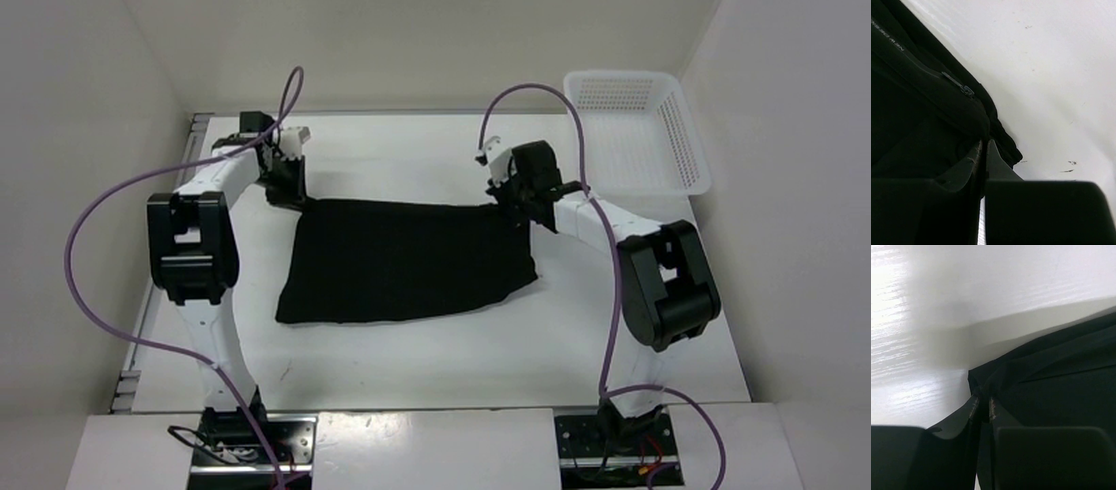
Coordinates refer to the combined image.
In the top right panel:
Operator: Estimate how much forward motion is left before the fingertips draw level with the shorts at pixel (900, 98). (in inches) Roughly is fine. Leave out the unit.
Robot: 2
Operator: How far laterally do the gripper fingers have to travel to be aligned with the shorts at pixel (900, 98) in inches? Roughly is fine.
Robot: 3 to the left
